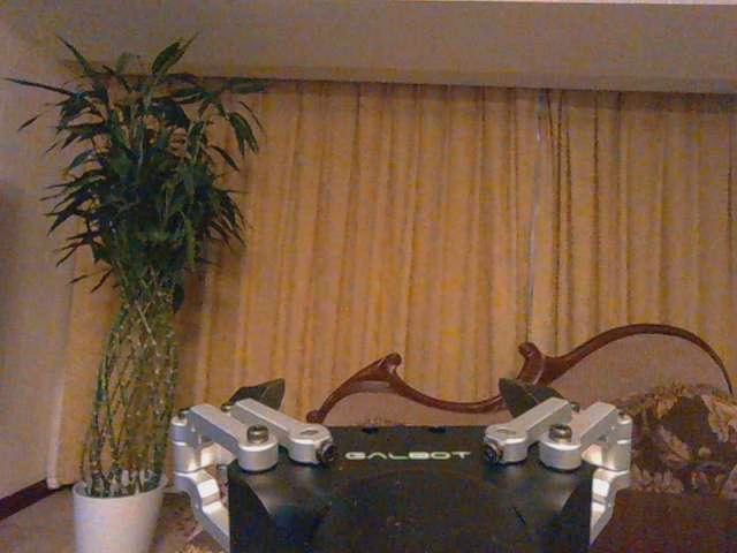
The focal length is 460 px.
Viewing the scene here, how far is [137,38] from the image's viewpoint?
211.2 centimetres

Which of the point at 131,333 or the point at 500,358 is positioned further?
the point at 500,358

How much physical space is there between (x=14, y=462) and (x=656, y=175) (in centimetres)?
360.8

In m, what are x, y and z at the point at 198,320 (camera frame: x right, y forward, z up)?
(-0.931, 2.443, -0.214)

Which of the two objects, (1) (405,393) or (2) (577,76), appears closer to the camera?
(1) (405,393)

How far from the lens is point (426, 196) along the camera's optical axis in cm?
245.2

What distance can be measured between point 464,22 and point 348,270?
127.1 centimetres

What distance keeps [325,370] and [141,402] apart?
2.970 ft

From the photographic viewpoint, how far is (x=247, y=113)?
2528 millimetres

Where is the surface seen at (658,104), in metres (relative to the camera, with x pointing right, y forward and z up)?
(1.576, 2.461, 0.971)

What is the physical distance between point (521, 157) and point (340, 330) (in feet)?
4.431

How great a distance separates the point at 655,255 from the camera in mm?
2388

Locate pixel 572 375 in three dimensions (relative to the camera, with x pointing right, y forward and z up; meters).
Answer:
(0.822, 1.832, -0.381)

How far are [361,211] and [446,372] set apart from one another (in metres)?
0.977

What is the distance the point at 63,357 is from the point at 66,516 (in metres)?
0.812

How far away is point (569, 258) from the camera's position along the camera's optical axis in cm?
239.3

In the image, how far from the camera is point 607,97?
2478mm

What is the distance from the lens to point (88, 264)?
247.5cm

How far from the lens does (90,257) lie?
246.5 centimetres

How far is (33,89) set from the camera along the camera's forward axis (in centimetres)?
206.7

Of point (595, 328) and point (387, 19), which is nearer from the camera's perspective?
point (387, 19)
